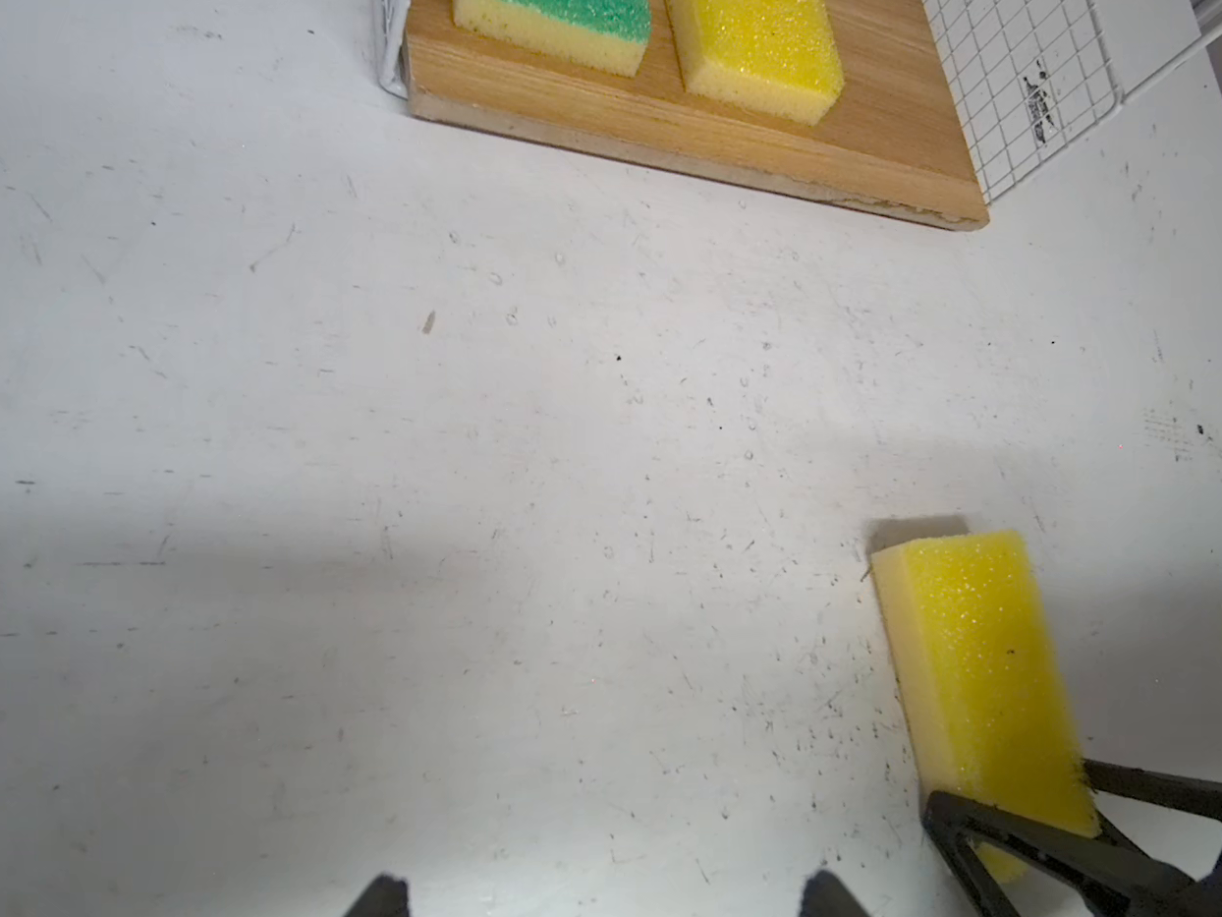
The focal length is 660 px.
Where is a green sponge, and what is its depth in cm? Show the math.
Location: (555, 0)
Edges: (453, 12), (649, 12)
Size in the image = 649 - 453 = 196 px
Real size ~ 7.0 cm
Depth = focal length * real size / size in the image = 660 * 7.0 / 196 = 23.6 cm
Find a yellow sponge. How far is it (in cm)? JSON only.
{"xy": [961, 605], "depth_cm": 25.4}
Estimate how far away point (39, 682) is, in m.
0.154
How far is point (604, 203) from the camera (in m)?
0.257
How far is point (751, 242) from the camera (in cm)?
28.6
